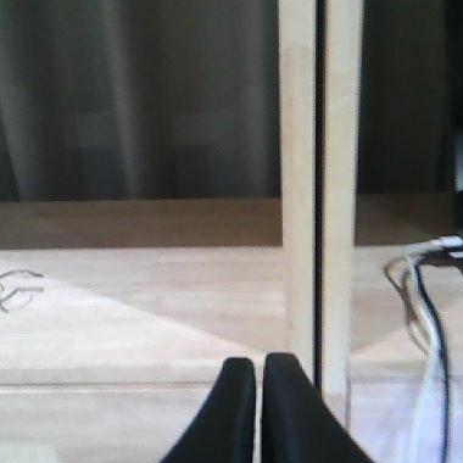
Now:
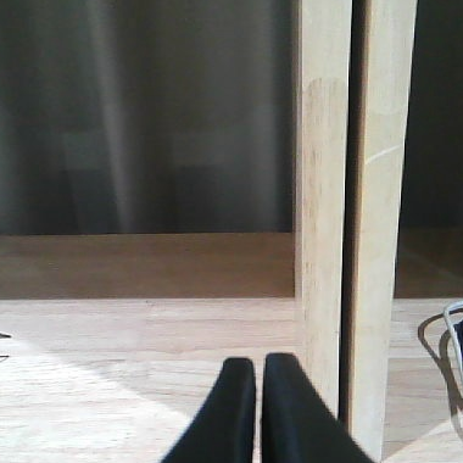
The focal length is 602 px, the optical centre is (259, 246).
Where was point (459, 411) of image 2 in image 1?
[412, 323]
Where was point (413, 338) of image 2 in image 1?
[380, 274]
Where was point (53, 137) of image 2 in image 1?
[68, 116]
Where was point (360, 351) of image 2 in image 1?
[328, 262]
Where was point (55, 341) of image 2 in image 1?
[81, 279]
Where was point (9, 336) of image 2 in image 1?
[42, 275]
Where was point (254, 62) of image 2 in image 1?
[246, 49]
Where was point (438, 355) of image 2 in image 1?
[399, 286]
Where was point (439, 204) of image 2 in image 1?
[410, 174]
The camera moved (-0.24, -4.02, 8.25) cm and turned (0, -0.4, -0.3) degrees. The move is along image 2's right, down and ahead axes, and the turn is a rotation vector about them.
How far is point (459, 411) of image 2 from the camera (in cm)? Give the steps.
Same point in image 1: (412, 323)
Lens distortion: small
Corrected for the turn = (412, 323) rotated by (0, 0.4, 0.3) degrees = (416, 324)
Disparity in y = 324 − 411 = -87 px
Pixels from centre = 324 − 246 = 78 px
Depth = (focal length × move down − pixels from centre × move ahead) / disparity = (602 × (-4.02) − 78 × 8.25) / (-87) = (-2420.04 − 643.5) / (-87) = -3063.54 / (-87) = 35.2 cm
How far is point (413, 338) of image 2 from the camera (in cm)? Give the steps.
Same point in image 1: (380, 274)
Lens distortion: small
Corrected for the turn = (380, 274) rotated by (0, 0.4, 0.3) degrees = (384, 275)
Disparity in y = 275 − 338 = -63 px
Pixels from centre = 275 − 246 = 29 px
Depth = (focal length × move down − pixels from centre × move ahead) / disparity = (602 × (-4.02) − 29 × 8.25) / (-63) = (-2420.04 − 239.25) / (-63) = -2659.29 / (-63) = 42.2 cm
